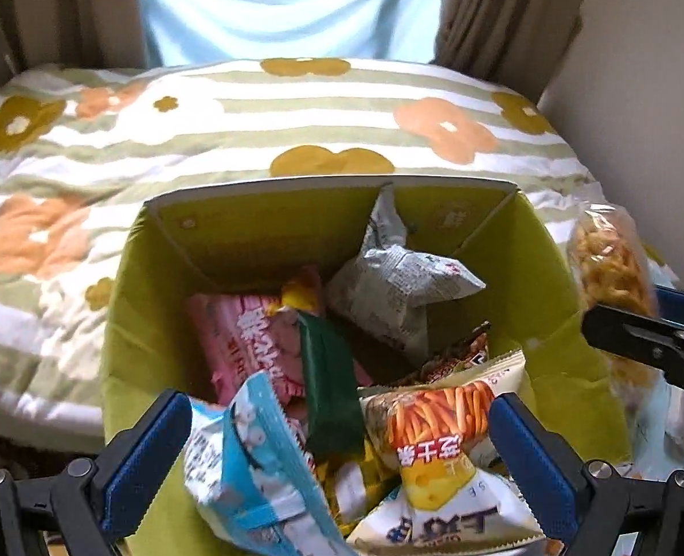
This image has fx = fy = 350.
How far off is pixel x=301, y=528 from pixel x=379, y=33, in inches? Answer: 59.3 inches
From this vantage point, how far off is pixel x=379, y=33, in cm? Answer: 115.6 centimetres
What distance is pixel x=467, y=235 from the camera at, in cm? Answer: 31.6 centimetres
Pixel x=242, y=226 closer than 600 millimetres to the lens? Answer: yep
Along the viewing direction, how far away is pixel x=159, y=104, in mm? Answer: 736 millimetres
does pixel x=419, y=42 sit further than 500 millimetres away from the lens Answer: yep
